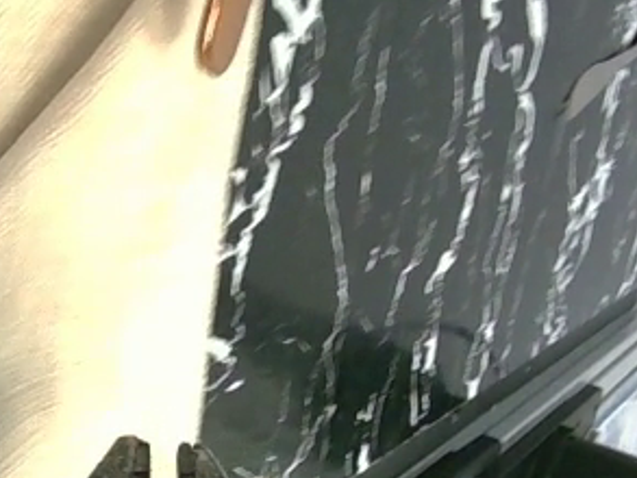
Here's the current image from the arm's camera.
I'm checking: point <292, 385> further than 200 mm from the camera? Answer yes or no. yes
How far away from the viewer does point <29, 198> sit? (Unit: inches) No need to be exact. around 5 in
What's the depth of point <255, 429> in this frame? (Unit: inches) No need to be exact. around 10 in
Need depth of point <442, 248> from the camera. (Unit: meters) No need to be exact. around 0.35 m
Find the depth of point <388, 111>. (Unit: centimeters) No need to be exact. around 28 cm
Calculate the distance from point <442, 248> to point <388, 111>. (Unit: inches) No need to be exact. around 3 in
